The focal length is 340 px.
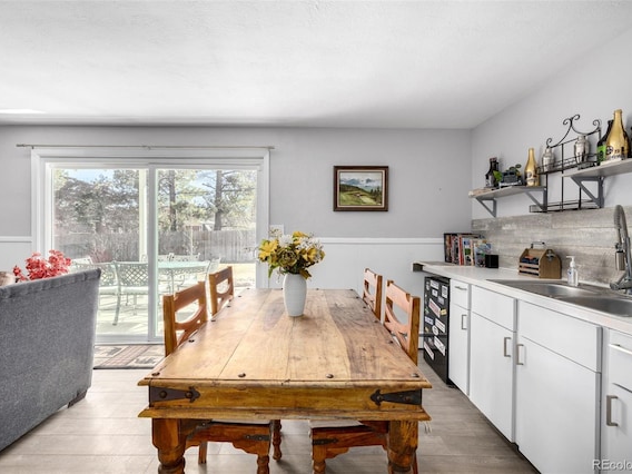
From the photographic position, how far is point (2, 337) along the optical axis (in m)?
1.81

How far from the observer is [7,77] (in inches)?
98.2

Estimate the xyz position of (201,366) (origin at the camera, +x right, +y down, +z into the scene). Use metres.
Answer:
(-0.36, 0.41, 1.09)

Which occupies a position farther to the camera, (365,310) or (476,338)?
(476,338)

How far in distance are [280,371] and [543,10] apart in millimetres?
2125

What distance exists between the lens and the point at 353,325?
5.23ft

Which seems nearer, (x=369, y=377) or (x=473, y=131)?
(x=369, y=377)

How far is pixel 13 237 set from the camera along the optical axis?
364 cm

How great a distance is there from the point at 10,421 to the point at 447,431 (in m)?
2.57

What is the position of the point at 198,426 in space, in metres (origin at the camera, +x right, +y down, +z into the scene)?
(-0.46, 0.74, 1.33)

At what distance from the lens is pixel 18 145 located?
11.7ft

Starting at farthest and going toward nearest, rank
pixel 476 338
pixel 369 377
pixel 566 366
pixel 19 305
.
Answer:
pixel 476 338 → pixel 19 305 → pixel 566 366 → pixel 369 377

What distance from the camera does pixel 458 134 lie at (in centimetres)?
379

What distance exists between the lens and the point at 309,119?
3.46 metres

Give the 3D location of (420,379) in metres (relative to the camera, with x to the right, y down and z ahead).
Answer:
(0.31, 0.42, 1.03)

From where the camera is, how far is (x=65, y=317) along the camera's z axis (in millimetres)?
2257

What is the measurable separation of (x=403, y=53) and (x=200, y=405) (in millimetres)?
2209

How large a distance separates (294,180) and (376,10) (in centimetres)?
211

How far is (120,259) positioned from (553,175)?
414 cm

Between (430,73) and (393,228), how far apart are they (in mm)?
1687

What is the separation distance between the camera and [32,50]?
83.9 inches

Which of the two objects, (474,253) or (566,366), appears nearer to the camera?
(566,366)

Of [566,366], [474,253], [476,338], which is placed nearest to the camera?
[566,366]
